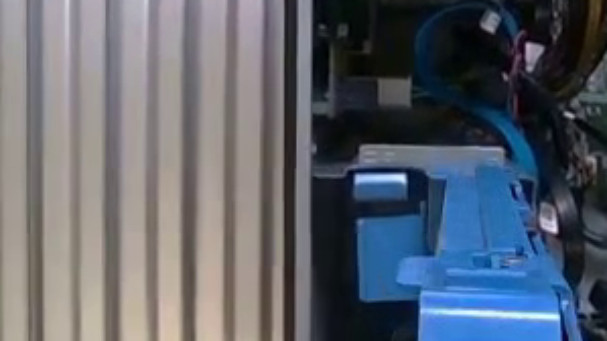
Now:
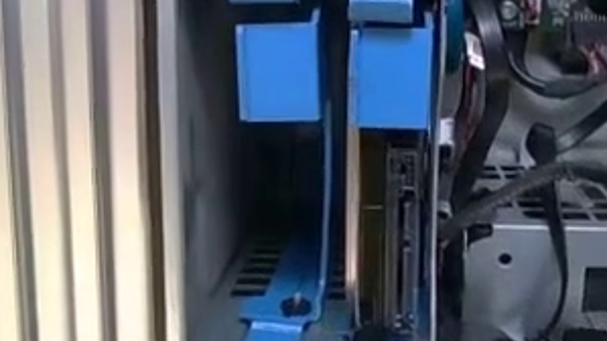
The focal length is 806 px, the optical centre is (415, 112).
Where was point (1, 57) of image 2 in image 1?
[102, 216]
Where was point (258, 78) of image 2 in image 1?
[374, 263]
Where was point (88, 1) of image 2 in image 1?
[183, 164]
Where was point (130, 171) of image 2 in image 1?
[217, 320]
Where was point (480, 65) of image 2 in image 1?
[553, 231]
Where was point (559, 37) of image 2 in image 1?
out of view
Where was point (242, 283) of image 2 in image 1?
out of view
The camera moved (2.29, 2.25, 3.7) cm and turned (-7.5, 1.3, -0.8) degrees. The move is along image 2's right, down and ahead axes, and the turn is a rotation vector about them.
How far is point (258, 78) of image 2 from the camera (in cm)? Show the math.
Same point in image 1: (374, 263)
Lens distortion: small
Without the rotation = (374, 263) rotated by (7.5, -1.3, 0.8) degrees = (355, 155)
Parallax in x = 355 - 258 = 97 px
Pixels from centre = 355 - 415 = -60 px
Depth = (focal length · move right - pixels from centre · move ahead) / parallax = (806 · 2.29 - (-60) · 3.7) / 97 = (1845.74 - (-222)) / 97 = 2067.74 / 97 = 21.3 cm
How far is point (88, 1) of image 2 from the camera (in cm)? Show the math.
Same point in image 1: (183, 164)
Lens distortion: small
Without the rotation = (183, 164) rotated by (7.5, -1.3, 0.8) degrees = (163, 55)
Parallax in x = 163 - 88 = 75 px
Pixels from centre = 163 - 415 = -252 px
Depth = (focal length · move right - pixels from centre · move ahead) / parallax = (806 · 2.29 - (-252) · 3.7) / 75 = (1845.74 - (-932.4)) / 75 = 2778.14 / 75 = 37.0 cm
